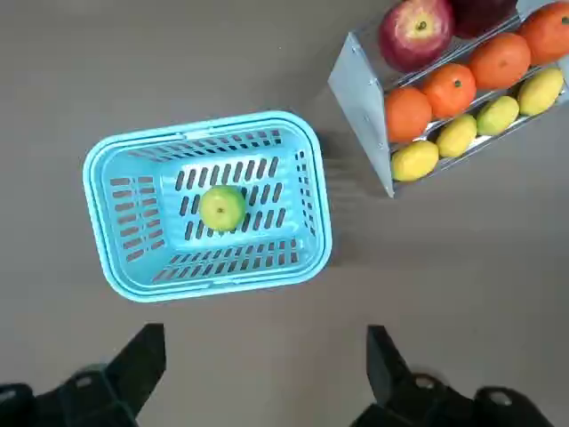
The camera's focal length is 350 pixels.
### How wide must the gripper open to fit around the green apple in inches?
3.0

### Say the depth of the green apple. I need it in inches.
22.7

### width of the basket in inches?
12.6

